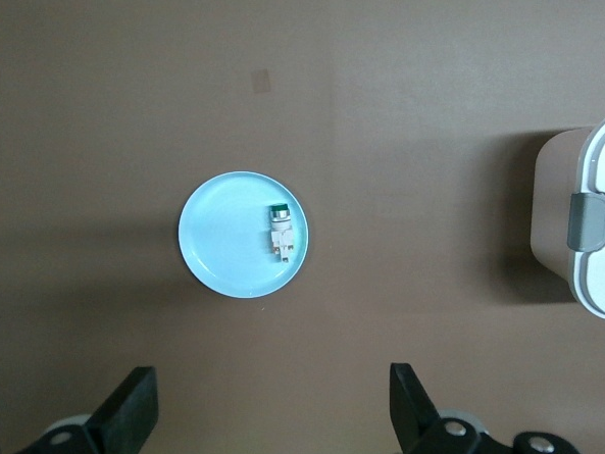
closer one? the blue plate at (220,251) / the box at (603,231) Answer: The box
How far back from the lens is the spot at (364,250) in inches? No need to be exact. Answer: ~23 inches
Please tell me the depth of the spot at (170,20) as seen from the camera. In inches, please. No need to be exact. Answer: ~21 inches
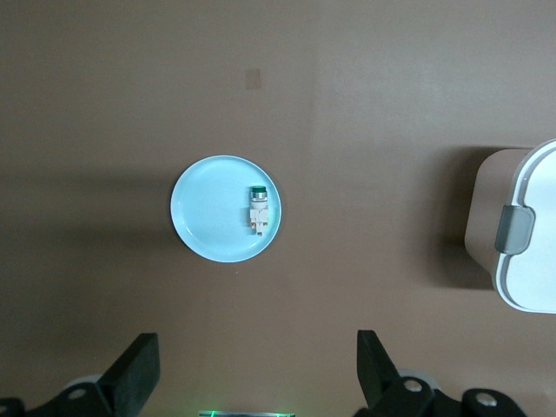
closer one? the spot at (162,346) / the spot at (485,112) Answer: The spot at (485,112)
How far back from the lens is the blue plate at (204,221) in inches? No need to be exact. Answer: ~23 inches
Please tell me the depth of the spot at (488,215) as seen from the camera. In inches, please. No need to be exact. Answer: ~20 inches
